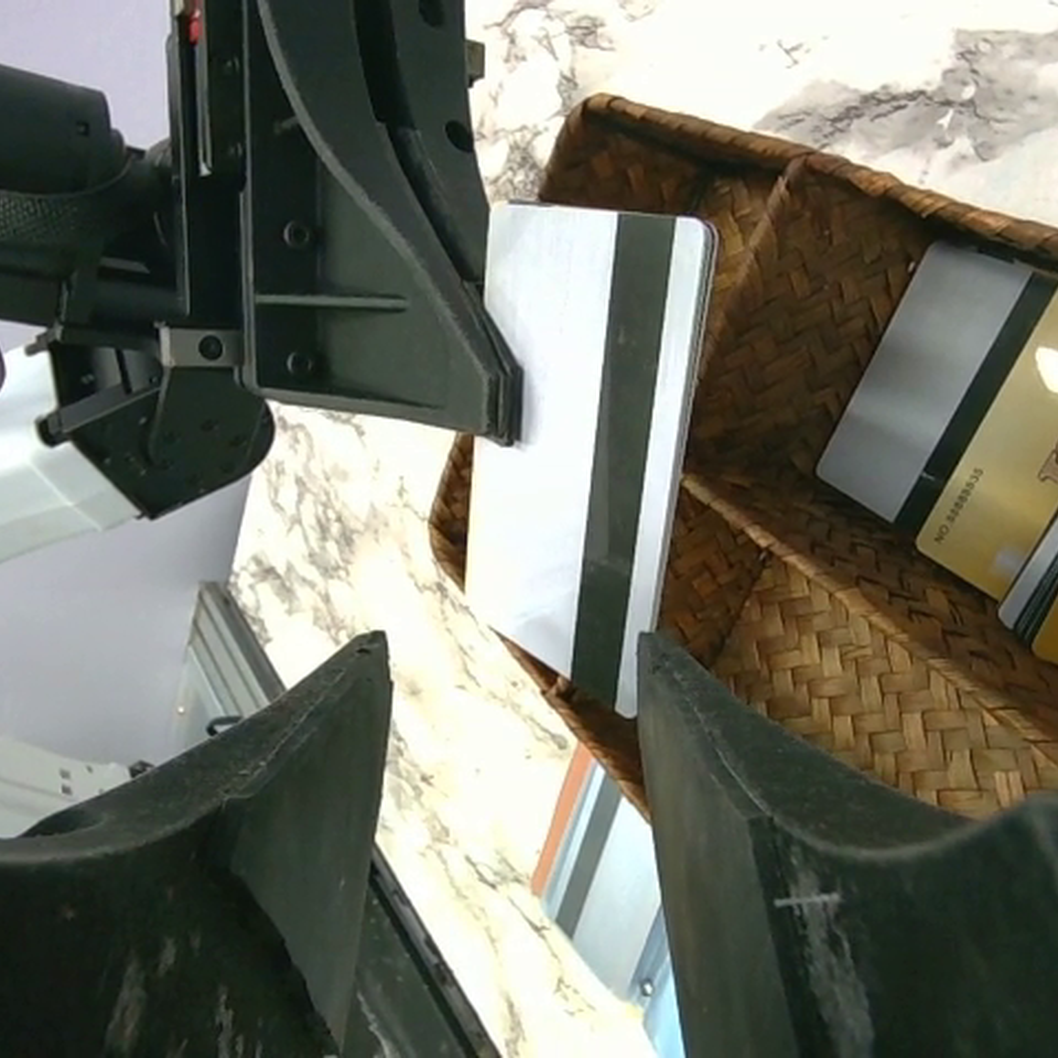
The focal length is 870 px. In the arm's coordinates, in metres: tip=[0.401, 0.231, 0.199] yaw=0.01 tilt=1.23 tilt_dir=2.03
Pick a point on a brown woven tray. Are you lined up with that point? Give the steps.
Brown woven tray: pixel (843, 638)
Spot straight below the gripper: (590, 648)
Error right in the image ≈ -0.050 m (measured in the arm's xy plane; from this camera angle, the point appears right of the landing spot)
Error up in the image ≈ 0.004 m
Image right, in the arm's axes = (cos(yaw), sin(yaw)) = (cos(0.01), sin(0.01)) = (1.000, 0.010)
Image up, in the arm's axes = (-sin(yaw), cos(yaw)) = (-0.010, 1.000)
Move = error right · image right + error up · image up = -0.050 · (1.000, 0.010) + 0.004 · (-0.010, 1.000) = (-0.050, 0.004) m
New position = tip + move = (0.401, 0.231) + (-0.050, 0.004) = (0.351, 0.235) m
Distance to move = √((-0.050)² + 0.004²) = 0.050 m
Lined up (within 0.02 m)? 0.050 ≥ 0.02, so no
